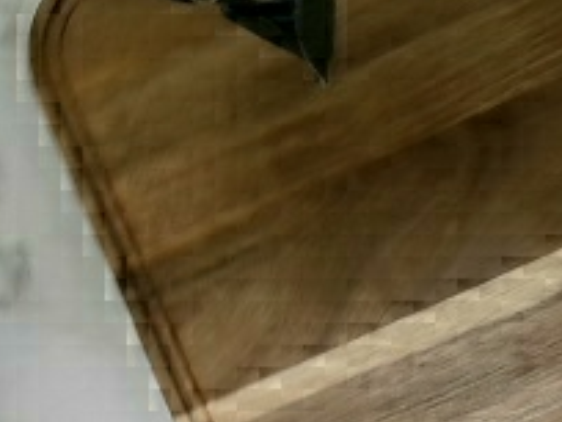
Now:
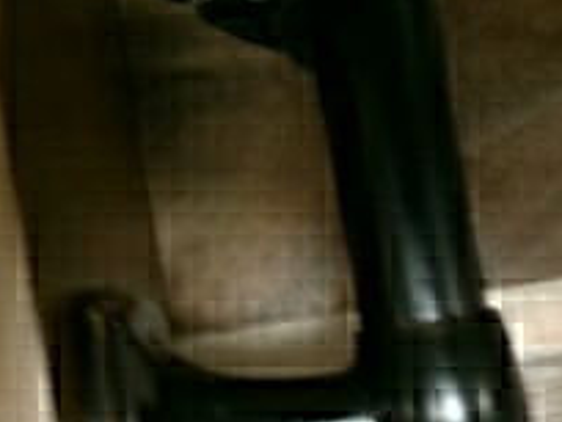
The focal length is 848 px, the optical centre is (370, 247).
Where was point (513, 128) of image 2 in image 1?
[408, 228]
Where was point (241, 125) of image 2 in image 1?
[274, 264]
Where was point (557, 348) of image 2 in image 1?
[459, 331]
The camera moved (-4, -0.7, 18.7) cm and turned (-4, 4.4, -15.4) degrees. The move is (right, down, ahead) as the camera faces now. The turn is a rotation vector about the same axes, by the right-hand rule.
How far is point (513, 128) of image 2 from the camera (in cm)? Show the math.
In image 1: (408, 228)
Lens distortion: small
Corrected for the turn = (408, 228) rotated by (4, -4.4, 15.4) degrees = (355, 171)
Disparity in x = 355 - 513 = -158 px
Pixels from centre = 355 - 370 = -15 px
Depth = (focal length · move right - pixels from centre · move ahead) / disparity = (848 · (-4) - (-15) · 18.7) / (-158) = (-3392 - (-280.5)) / (-158) = -3111.5 / (-158) = 19.7 cm
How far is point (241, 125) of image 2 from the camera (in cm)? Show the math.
In image 1: (274, 264)
Lens distortion: small
Corrected for the turn = (274, 264) rotated by (4, -4.4, 15.4) degrees = (215, 170)
Disparity in y = 170 - 125 = 45 px
Pixels from centre = 170 - 247 = -77 px
Depth = (focal length · move down - pixels from centre · move ahead) / disparity = (848 · (-0.7) - (-77) · 18.7) / 45 = (-593.6 - (-1439.9)) / 45 = 846.3 / 45 = 18.8 cm
